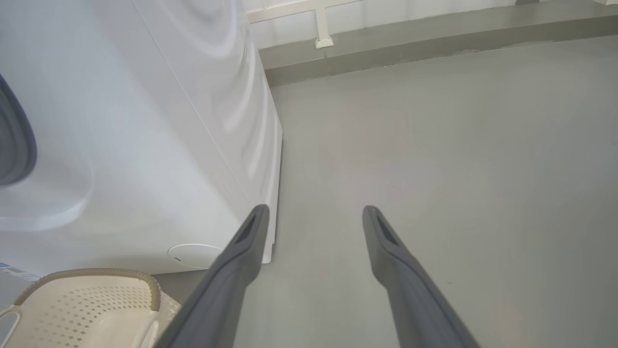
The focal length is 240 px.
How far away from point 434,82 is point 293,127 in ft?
1.660

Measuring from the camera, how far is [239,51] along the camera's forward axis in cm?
43.7

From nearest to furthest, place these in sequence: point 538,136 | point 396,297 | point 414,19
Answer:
point 396,297
point 538,136
point 414,19

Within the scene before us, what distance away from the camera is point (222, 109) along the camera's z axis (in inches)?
13.06

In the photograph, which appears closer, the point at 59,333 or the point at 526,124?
the point at 59,333

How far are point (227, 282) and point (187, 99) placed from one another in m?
0.243

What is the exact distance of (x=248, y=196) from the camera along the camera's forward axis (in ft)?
1.297

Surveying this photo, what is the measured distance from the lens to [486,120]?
0.628 meters

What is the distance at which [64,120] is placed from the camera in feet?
0.732

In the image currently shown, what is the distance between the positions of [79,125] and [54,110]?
39 millimetres

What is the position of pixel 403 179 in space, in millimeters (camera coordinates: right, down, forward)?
(222, -32, 556)

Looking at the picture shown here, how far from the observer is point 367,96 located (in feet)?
2.703

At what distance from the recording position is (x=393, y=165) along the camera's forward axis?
59.1cm

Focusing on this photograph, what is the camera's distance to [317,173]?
632mm

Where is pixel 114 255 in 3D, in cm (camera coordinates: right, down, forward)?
(-33.6, 10.9, 40.1)

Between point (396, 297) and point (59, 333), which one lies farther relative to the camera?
point (59, 333)

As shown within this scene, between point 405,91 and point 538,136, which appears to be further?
point 405,91

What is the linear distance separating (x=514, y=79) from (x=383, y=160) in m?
0.545

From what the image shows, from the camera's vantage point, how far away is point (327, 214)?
0.537 metres

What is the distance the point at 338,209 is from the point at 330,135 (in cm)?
28.3

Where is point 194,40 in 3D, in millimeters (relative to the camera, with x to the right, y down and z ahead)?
(-136, -180, 276)

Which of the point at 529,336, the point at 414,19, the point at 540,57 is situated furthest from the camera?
the point at 414,19

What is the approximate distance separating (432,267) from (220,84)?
0.451 meters
